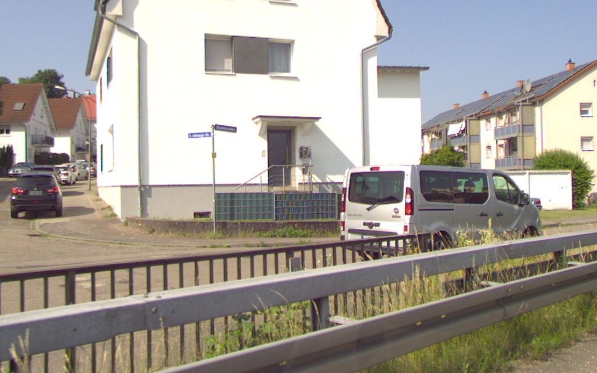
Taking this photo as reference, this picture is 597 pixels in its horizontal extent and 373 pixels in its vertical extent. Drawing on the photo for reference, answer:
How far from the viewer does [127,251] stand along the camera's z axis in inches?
510

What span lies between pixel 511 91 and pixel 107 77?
1787 inches

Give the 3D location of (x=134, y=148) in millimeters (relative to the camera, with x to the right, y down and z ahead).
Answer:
(-5802, -1281, 19063)

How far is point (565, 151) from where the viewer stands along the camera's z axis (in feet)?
134

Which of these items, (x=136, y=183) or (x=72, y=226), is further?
(x=136, y=183)

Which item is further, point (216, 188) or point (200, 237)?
point (216, 188)

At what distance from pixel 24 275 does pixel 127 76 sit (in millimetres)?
10757

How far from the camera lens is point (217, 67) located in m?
20.6

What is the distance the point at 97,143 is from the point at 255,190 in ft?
40.9

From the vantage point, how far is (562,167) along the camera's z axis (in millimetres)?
36329

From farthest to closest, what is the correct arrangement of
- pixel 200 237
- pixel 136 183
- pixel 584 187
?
1. pixel 584 187
2. pixel 136 183
3. pixel 200 237

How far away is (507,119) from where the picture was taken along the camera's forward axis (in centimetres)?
5276

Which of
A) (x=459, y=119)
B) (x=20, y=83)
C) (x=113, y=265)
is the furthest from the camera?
(x=20, y=83)

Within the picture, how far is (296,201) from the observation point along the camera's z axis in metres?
17.5

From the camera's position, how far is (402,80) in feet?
148

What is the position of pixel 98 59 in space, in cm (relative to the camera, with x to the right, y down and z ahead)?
(-942, -572, 2524)

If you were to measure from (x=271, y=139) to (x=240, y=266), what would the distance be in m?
11.2

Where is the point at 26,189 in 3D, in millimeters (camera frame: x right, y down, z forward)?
(-9658, 102, 18893)

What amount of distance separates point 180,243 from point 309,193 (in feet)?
15.7

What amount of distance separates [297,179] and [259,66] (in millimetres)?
4404

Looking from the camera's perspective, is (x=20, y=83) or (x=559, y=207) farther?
(x=20, y=83)

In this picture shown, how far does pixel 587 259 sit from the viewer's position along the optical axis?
257 inches

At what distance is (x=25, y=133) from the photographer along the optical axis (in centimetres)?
6561
